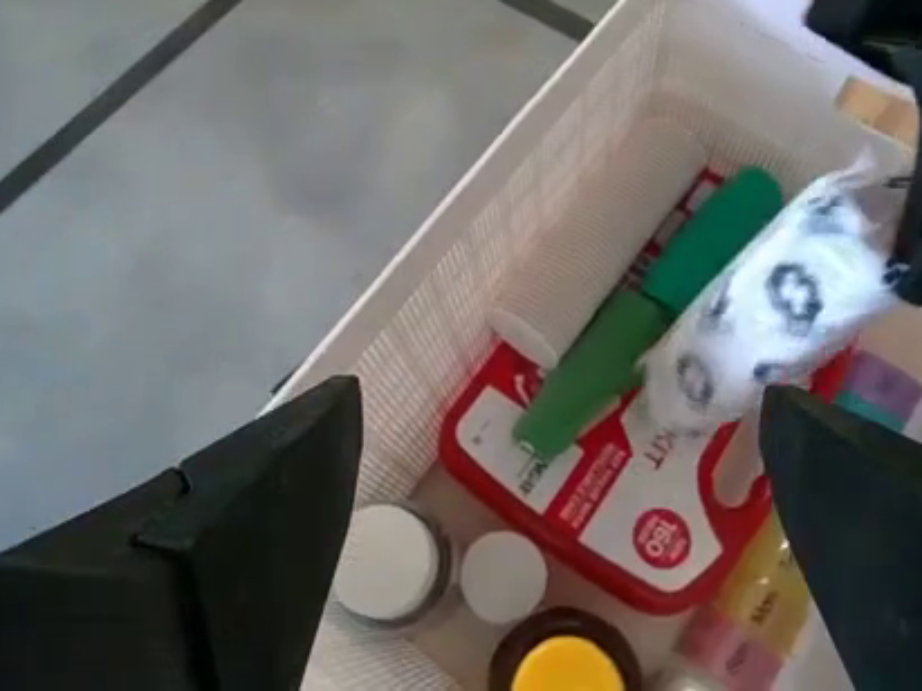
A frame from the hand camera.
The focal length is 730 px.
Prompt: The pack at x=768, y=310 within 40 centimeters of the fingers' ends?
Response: yes

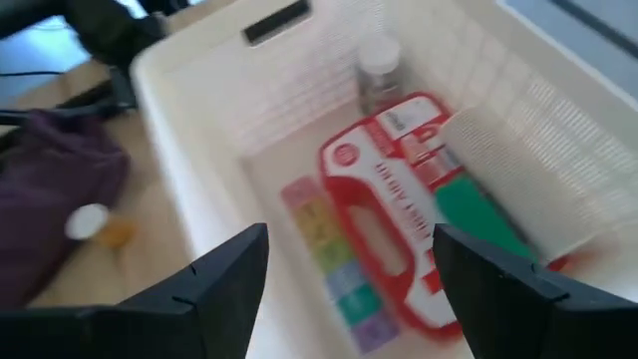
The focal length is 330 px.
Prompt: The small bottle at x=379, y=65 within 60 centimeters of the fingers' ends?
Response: yes

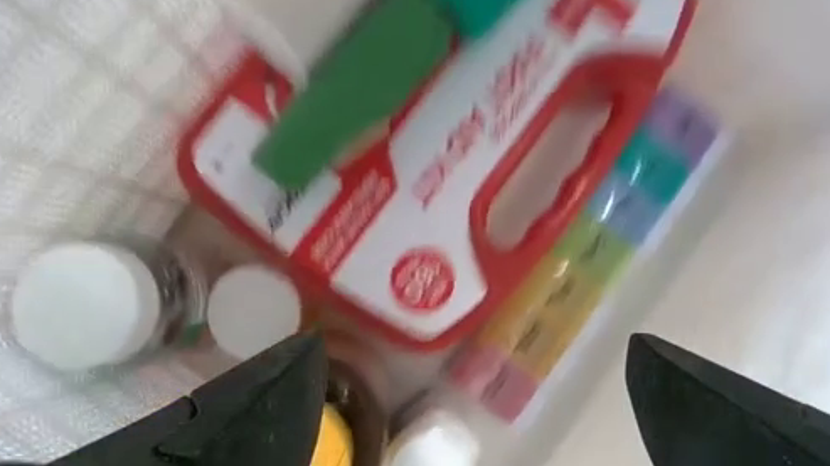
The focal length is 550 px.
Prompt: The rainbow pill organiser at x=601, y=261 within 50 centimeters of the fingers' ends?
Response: yes

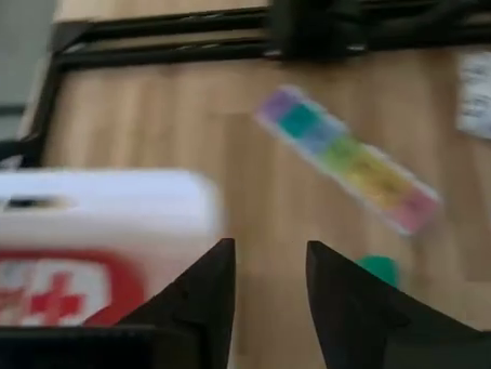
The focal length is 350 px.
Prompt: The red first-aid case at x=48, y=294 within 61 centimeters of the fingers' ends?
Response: yes

